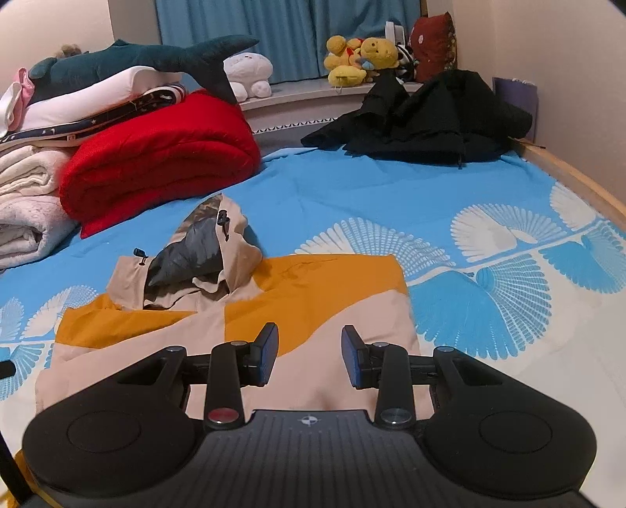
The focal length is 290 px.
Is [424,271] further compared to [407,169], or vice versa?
[407,169]

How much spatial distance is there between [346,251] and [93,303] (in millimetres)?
455

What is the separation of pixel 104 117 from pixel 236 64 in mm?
639

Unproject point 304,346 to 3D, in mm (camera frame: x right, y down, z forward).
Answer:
(-9, 93, 317)

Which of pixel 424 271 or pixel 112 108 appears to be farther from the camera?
pixel 112 108

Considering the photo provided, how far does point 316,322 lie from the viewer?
1.074ft

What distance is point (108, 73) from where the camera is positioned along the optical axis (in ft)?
1.935

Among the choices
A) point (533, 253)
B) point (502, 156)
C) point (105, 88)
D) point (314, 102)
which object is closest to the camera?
point (533, 253)

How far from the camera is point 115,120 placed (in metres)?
0.615

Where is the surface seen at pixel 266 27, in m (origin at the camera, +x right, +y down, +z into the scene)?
(-0.282, -1.454, 1.346)

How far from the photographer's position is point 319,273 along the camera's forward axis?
39.2 centimetres

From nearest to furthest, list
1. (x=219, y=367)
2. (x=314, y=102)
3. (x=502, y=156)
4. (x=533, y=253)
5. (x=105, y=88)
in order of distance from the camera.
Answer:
(x=219, y=367) → (x=533, y=253) → (x=105, y=88) → (x=502, y=156) → (x=314, y=102)

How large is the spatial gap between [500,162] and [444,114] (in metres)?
0.214

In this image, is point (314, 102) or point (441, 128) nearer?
point (441, 128)

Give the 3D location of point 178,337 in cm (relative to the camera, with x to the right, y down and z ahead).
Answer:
(-17.2, 9.6, 34.2)

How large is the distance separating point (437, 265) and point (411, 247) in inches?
2.24

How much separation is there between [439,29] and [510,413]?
146.0cm

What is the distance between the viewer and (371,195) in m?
0.603

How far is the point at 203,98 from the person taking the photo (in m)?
0.710

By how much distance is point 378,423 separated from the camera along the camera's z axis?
5.6cm

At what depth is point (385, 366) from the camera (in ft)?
0.268

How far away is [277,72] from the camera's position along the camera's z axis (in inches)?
60.61

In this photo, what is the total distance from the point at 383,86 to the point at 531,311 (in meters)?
0.883
